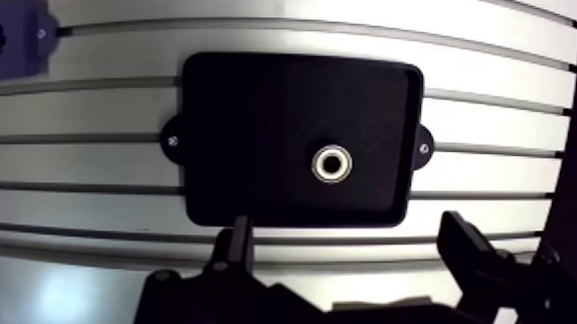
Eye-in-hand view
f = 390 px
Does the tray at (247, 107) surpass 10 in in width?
no

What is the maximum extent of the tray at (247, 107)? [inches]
8.7 in

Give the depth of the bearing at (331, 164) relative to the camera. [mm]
335 mm

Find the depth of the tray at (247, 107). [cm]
31.8 cm

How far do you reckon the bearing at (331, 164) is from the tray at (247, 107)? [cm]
8.8 cm

